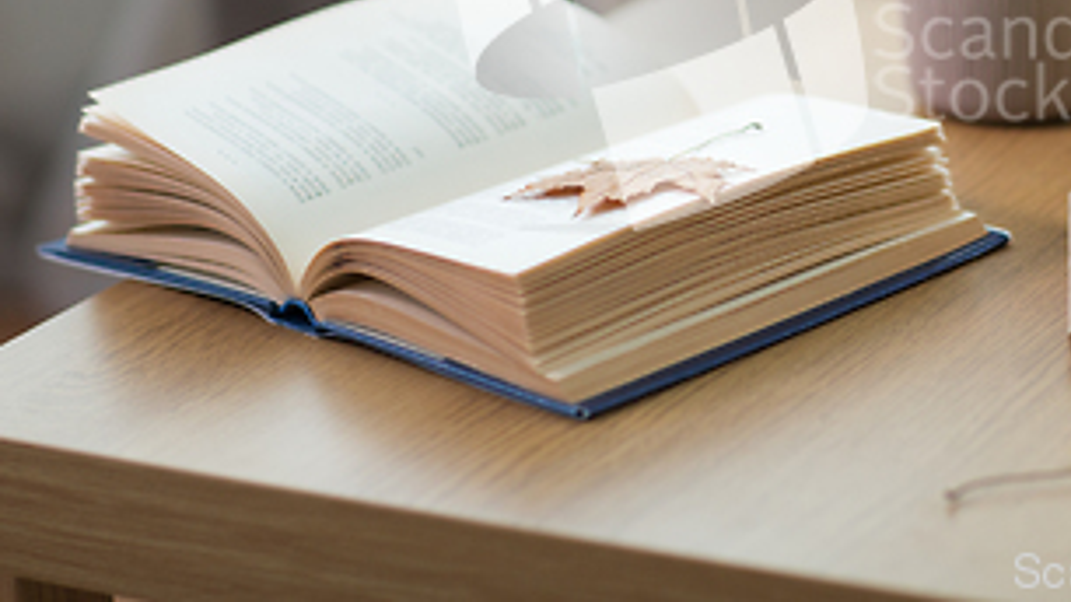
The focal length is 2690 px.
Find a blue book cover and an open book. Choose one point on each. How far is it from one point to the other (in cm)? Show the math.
Blue book cover: at (495, 383), depth ≈ 77.0 cm
Open book: at (446, 218), depth ≈ 80.7 cm
Offset across the image ≈ 4.9 cm
Depth offset = 80.7 − 77.0 = 3.7 cm
Total distance = √(offset across the image² + depth offset²) = √(4.9² + 3.7²) = 6.1 cm
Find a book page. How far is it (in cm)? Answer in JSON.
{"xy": [705, 138], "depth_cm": 85.5}
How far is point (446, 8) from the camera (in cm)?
94.8
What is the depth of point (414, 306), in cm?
79.0
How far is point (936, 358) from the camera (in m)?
0.79
